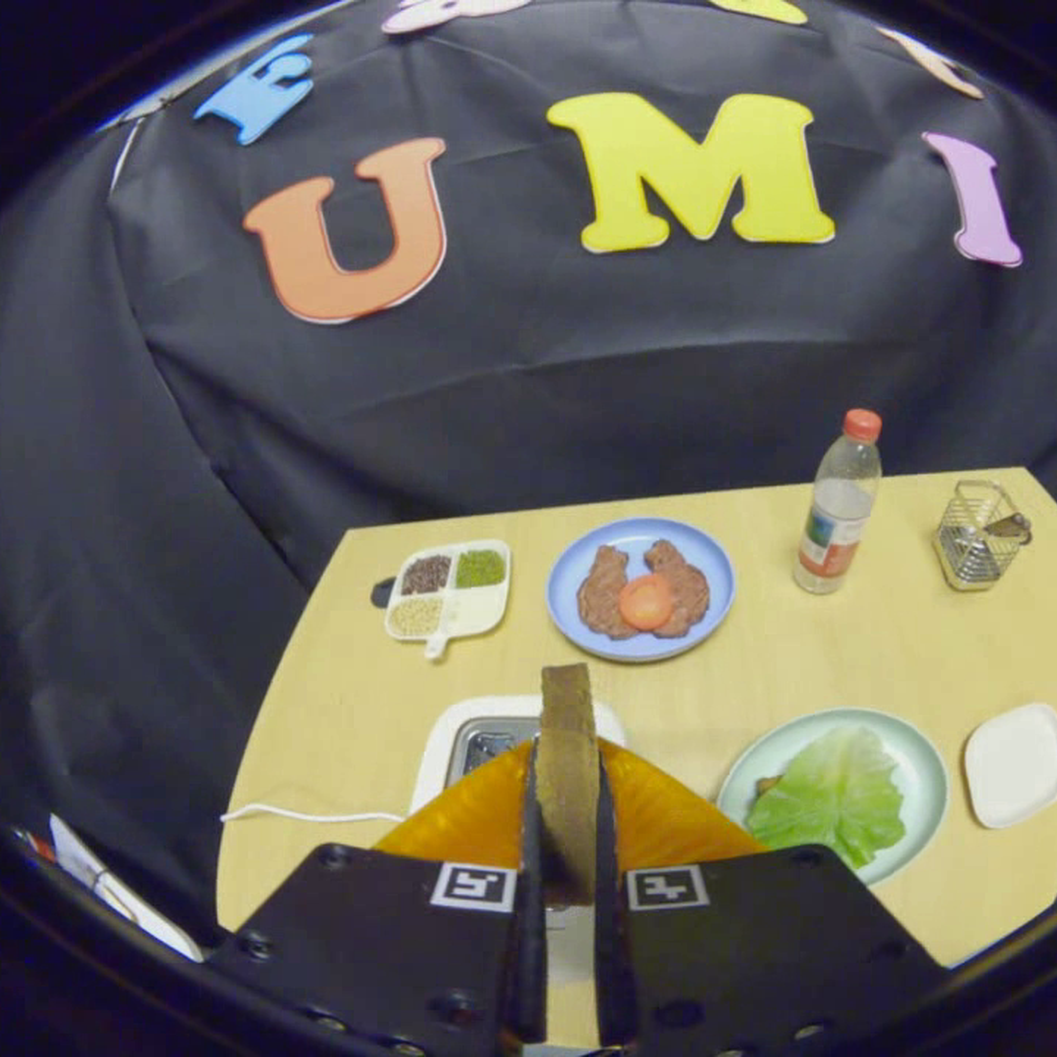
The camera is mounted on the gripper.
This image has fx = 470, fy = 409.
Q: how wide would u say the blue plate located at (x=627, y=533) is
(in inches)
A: Approximately 8.0 inches.
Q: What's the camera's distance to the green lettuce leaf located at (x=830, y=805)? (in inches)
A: Maybe 10.9 inches.
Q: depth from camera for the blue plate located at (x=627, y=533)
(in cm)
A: 57.8 centimeters, roughly.
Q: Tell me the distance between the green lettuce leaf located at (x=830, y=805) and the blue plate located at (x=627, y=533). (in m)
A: Straight line: 0.417 meters.
